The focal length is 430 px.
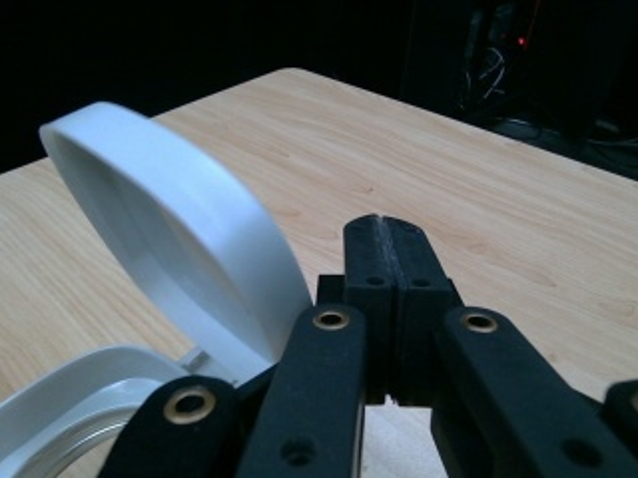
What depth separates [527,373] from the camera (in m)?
0.059

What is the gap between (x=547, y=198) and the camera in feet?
1.215

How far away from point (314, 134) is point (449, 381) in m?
0.414

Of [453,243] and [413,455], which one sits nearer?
[413,455]

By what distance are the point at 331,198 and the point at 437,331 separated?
306 millimetres

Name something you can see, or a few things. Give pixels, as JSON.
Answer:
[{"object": "lid", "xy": [170, 230]}]

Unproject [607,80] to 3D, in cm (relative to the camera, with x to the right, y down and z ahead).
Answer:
(96.9, -53.4, 139.2)

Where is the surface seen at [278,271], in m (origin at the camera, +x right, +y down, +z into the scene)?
(-0.008, 0.007, 0.087)

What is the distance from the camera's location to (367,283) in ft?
0.274

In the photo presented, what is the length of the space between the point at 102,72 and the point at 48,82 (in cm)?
9.1

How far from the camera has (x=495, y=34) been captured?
1.828 metres

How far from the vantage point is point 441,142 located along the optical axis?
447 mm

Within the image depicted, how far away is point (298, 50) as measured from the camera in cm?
119.9

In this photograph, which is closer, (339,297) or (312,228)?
(339,297)

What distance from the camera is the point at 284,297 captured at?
3.50 inches

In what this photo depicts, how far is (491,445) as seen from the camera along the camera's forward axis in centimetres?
5.4

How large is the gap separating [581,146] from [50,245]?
178.7 centimetres

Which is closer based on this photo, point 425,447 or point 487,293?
point 425,447
